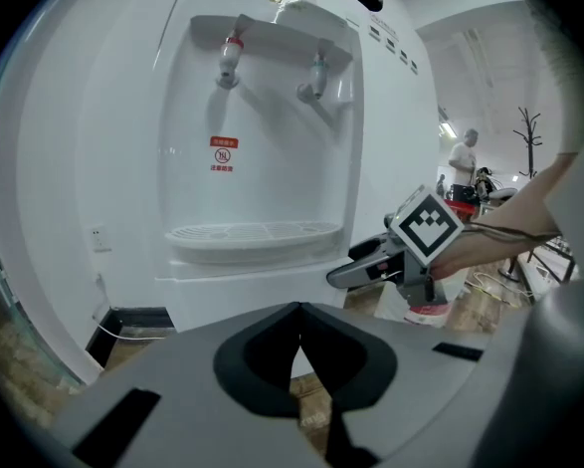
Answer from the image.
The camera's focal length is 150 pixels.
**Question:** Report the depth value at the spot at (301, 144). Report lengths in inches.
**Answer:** The camera is 7.7 inches from the spot at (301, 144).

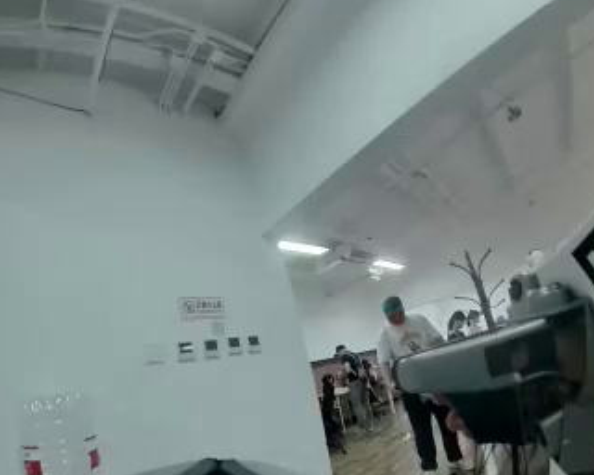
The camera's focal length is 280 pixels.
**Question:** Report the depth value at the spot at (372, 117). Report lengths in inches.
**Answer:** The camera is 57.4 inches from the spot at (372, 117).

